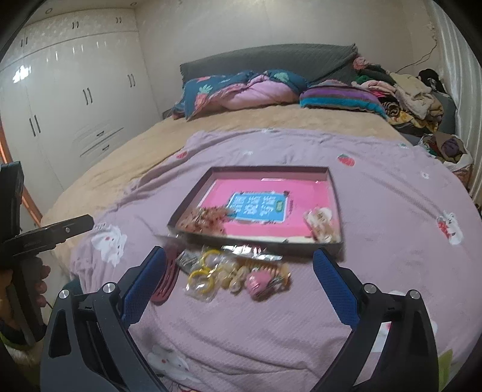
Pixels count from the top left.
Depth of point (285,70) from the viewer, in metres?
1.145
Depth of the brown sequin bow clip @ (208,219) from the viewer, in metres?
0.338
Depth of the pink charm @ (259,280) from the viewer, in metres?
0.228
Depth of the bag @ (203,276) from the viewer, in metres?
0.259
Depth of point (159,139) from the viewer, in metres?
1.076
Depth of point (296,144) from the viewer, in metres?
0.602
